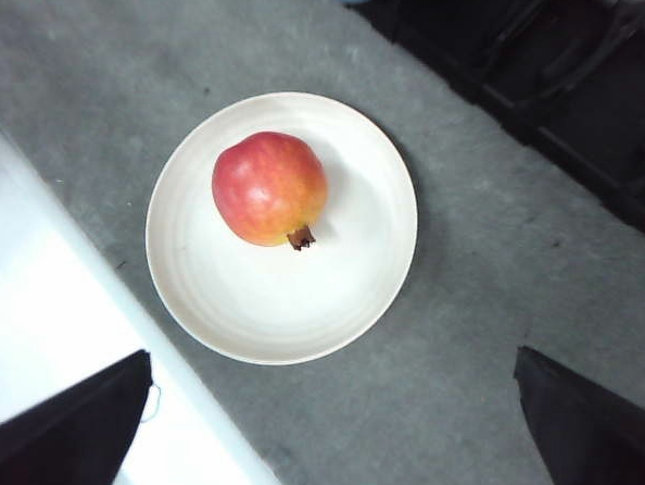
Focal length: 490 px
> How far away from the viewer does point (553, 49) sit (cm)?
35.8 cm.
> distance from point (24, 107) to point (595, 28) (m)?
0.473 m.
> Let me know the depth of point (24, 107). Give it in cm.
44.6 cm.
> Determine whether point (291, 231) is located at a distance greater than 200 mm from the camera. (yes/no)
Yes.
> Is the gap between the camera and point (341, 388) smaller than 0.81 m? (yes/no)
Yes.
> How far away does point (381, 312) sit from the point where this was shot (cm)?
33.0 cm.
